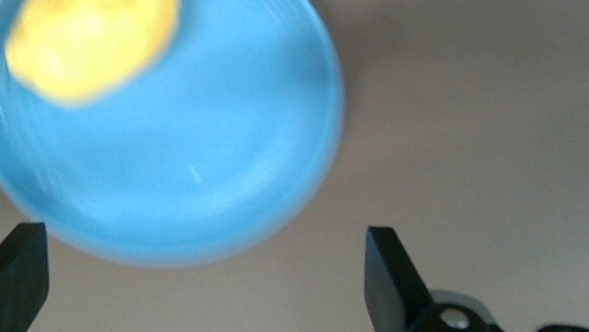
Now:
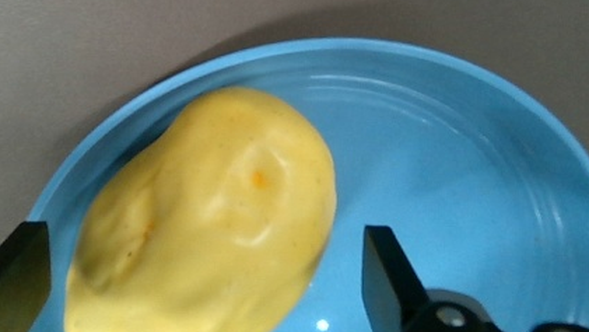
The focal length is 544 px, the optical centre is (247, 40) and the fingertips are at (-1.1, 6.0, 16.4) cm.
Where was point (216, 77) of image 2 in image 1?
out of view
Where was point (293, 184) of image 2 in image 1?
out of view
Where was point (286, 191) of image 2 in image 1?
out of view
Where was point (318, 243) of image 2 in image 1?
[158, 34]
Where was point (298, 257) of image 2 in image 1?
[146, 36]
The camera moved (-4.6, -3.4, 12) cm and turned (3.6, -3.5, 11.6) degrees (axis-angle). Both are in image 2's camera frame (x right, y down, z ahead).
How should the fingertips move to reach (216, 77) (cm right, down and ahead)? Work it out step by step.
In image 1: out of view, so can't triangulate
Depth by eye ≈ 16.0 cm
Right of the camera = (x - centre x) · depth / focal length = (216 - 247) · 16.0 / 544 = -0.9 cm
Down from the camera = (y - centre y) · depth / focal length = (77 - 40) · 16.0 / 544 = 1.1 cm
Offset = (right, down, depth) - fingertips = (-0.9, 1.1, 16.0) - (-1.1, 6.0, 16.4) = (0.2, -4.9, -0.4) cm
Between the fingers? no
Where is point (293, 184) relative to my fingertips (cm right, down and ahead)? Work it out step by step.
In image 1: out of view, so can't triangulate
Depth by eye ≈ 14.5 cm
Right of the camera = (x - centre x) · depth / focal length = (293 - 247) · 14.5 / 544 = 1.2 cm
Down from the camera = (y - centre y) · depth / focal length = (184 - 40) · 14.5 / 544 = 3.8 cm
Offset = (right, down, depth) - fingertips = (1.2, 3.8, 14.5) - (-1.1, 6.0, 16.4) = (2.3, -2.2, -1.9) cm
Between the fingers? no
